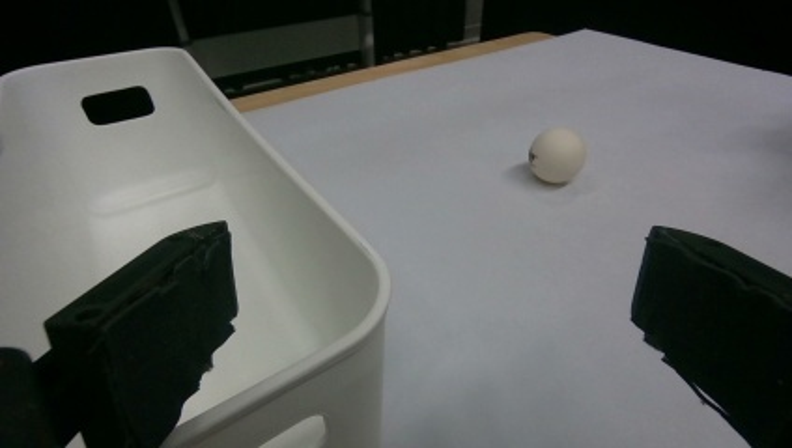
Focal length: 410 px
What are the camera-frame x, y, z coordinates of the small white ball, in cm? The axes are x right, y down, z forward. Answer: [11.4, -5.0, 28.6]
